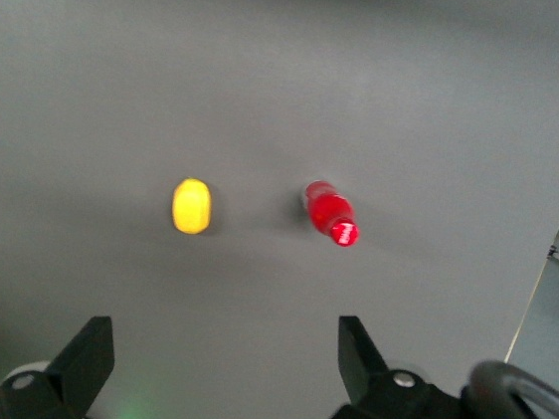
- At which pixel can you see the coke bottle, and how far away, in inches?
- (330,211), 16.9 in
